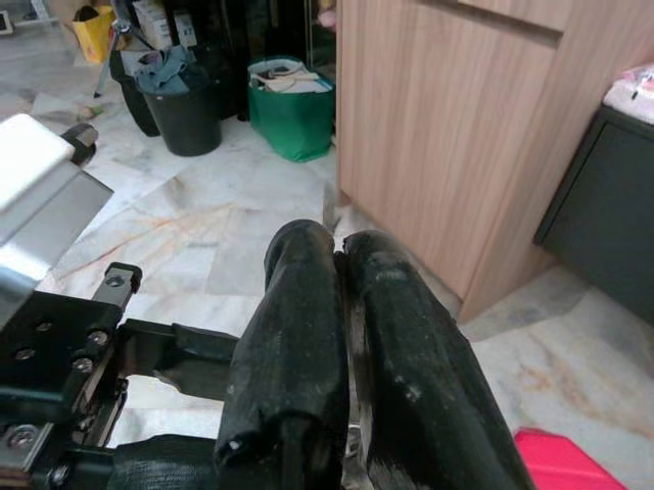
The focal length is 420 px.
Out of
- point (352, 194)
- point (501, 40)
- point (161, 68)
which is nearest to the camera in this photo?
point (501, 40)

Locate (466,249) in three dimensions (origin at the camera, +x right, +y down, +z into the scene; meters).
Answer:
(0.330, 0.027, 0.964)

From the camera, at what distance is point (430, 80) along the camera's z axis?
856 mm

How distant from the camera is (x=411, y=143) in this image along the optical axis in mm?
987

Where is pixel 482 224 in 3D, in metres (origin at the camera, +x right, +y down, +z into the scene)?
(0.340, -0.030, 0.889)

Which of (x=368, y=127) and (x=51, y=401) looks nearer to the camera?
(x=51, y=401)

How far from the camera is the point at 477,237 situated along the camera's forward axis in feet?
3.016

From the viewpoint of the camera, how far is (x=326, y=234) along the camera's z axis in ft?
0.295

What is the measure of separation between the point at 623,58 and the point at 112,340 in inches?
35.99

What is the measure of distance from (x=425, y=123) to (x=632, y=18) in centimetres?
38.3

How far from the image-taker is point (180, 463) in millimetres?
89

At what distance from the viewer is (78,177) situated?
0.095 metres

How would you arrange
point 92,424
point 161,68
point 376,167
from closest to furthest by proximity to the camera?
point 92,424 < point 376,167 < point 161,68

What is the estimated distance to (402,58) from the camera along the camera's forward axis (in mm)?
903

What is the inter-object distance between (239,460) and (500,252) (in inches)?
38.46

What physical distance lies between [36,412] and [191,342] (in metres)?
0.052

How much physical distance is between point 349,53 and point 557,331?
2.974ft

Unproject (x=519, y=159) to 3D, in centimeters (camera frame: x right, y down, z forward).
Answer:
(35.6, -14.3, 75.5)

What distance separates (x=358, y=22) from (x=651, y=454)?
45.39 inches

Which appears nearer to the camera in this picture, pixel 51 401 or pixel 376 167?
pixel 51 401

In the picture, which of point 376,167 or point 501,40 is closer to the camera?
point 501,40

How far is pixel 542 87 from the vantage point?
2.158 feet

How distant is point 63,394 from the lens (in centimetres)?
11.1
